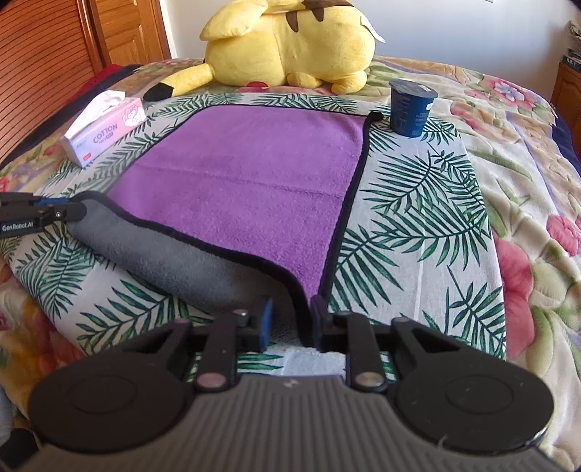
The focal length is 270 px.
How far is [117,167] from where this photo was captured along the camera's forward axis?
314mm

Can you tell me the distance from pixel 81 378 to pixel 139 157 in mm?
352

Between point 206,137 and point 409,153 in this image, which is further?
point 206,137

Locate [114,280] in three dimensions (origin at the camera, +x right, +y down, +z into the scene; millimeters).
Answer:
(-159, 37, 201)

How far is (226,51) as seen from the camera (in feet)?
1.507

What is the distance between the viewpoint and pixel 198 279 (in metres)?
0.181

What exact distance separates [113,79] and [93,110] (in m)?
0.521

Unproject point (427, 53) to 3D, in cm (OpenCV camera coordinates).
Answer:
(73.7, -100.8, 106.7)

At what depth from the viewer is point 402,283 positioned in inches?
7.45

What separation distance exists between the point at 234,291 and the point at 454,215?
214 mm

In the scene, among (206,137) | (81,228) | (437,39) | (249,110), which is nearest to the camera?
(81,228)

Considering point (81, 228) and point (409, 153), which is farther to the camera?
point (409, 153)

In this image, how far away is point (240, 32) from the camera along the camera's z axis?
42.2 cm

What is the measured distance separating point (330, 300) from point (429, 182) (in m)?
0.179

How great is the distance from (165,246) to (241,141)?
6.95 inches

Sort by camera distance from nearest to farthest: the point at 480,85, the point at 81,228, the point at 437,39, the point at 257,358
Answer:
the point at 257,358, the point at 81,228, the point at 480,85, the point at 437,39

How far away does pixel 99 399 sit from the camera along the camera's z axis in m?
0.040

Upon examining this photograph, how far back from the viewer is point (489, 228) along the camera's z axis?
21.7cm

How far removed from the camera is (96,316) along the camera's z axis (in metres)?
0.173

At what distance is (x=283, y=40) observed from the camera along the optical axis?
447 mm

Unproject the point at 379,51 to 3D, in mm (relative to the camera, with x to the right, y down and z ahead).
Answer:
(481, -1038, 1169)

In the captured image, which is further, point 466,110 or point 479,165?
point 466,110

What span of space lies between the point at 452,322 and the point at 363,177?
0.552 ft
